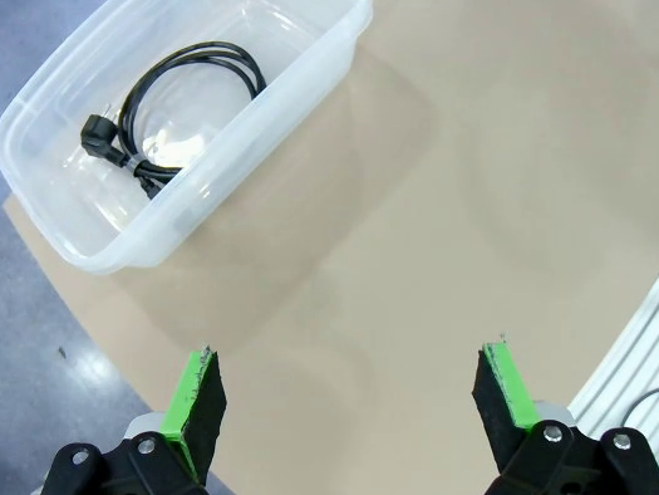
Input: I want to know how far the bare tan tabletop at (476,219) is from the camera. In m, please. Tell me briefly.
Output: Looking through the camera, the bare tan tabletop at (476,219) is about 0.410 meters away.
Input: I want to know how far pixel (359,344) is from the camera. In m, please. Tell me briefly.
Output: Looking through the camera, pixel (359,344) is about 0.394 meters away.
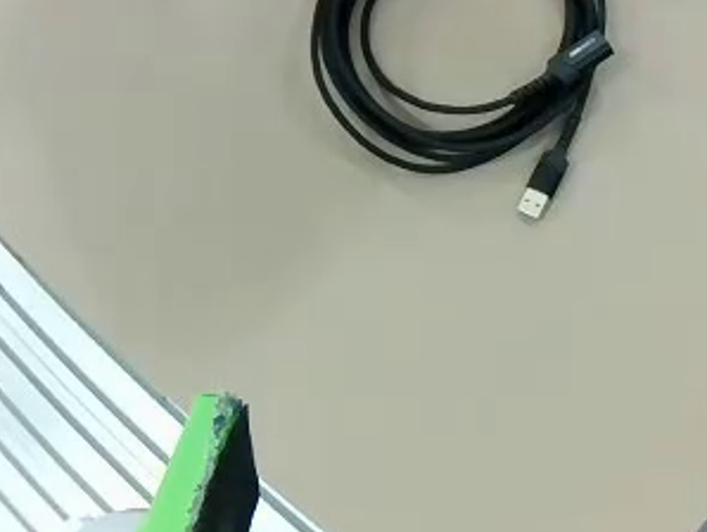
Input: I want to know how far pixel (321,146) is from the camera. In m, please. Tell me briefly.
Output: Looking through the camera, pixel (321,146) is about 0.451 meters away.
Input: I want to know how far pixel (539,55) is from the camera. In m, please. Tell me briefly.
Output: Looking through the camera, pixel (539,55) is about 0.433 meters away.
